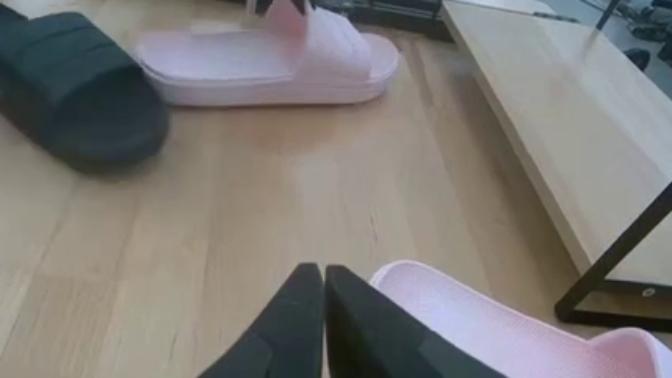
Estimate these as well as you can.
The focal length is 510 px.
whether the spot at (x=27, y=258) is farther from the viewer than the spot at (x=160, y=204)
No.
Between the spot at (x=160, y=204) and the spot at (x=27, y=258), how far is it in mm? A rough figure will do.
Around 87 millimetres.
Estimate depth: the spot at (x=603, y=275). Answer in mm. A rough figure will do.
Around 314 millimetres.
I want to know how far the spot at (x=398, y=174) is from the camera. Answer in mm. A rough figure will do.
Around 416 millimetres.
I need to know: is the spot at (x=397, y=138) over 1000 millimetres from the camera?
No.
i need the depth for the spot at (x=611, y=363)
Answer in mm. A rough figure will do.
Around 278 millimetres.
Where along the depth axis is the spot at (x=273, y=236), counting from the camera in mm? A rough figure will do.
Around 334 millimetres.
